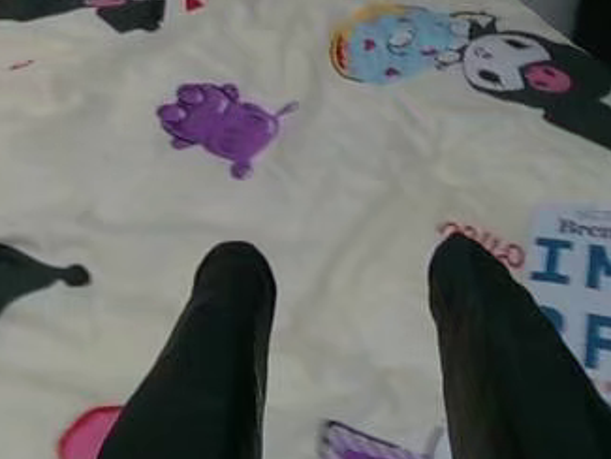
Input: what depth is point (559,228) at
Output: 54.7 centimeters.
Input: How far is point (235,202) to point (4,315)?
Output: 17.9 centimeters.
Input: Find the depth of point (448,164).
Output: 60.1 centimeters.
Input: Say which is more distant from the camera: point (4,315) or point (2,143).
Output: Point (2,143).
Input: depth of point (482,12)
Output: 76.2 centimeters.
